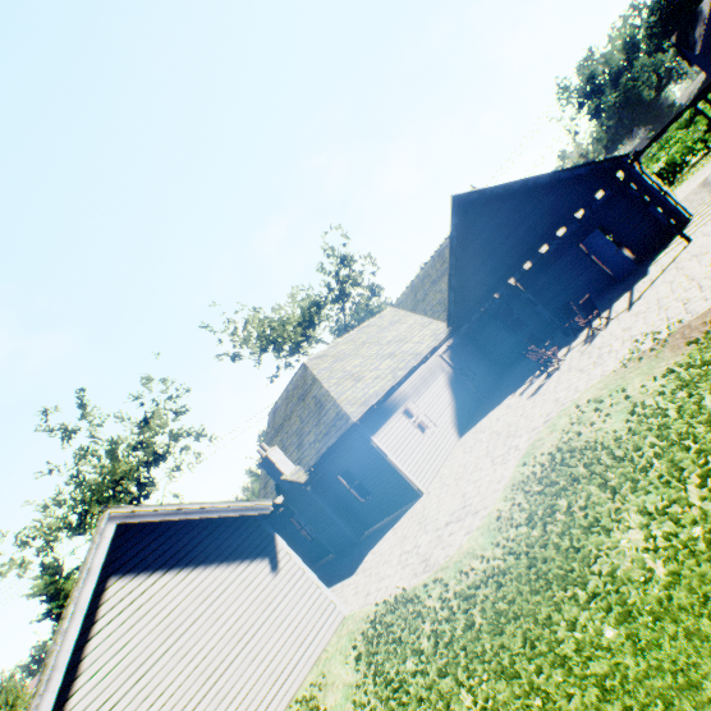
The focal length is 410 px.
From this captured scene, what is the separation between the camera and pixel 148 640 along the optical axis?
821 centimetres

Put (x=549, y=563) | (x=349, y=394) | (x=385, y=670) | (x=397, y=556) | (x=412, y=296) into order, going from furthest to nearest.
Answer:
1. (x=412, y=296)
2. (x=349, y=394)
3. (x=397, y=556)
4. (x=385, y=670)
5. (x=549, y=563)

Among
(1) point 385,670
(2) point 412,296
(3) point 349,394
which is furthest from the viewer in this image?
(2) point 412,296

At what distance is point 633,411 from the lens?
6820 millimetres

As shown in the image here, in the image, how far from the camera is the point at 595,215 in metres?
16.6

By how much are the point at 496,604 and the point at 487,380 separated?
15.6 m

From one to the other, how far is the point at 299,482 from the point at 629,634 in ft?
45.7

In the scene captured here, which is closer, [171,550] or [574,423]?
[574,423]

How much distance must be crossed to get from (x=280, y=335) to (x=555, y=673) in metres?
43.1

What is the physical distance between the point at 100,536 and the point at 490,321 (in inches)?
711

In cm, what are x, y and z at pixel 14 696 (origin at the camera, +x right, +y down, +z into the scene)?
(-1727, 1735, 2089)

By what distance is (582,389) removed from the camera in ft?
32.2

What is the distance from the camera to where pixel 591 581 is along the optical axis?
4511 millimetres

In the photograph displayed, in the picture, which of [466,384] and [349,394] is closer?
[349,394]

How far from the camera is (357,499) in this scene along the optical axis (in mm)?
16084

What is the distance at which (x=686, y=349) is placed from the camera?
7206mm

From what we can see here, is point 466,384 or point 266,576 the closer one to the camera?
point 266,576

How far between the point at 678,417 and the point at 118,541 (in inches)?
427

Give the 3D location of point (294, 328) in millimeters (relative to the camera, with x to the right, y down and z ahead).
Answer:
(-6026, -2739, 41991)

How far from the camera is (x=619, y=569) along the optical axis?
166 inches

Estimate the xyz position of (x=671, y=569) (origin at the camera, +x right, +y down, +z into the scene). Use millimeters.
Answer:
(3112, 2100, 3785)

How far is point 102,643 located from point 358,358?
572 inches

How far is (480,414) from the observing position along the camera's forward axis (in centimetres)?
1716
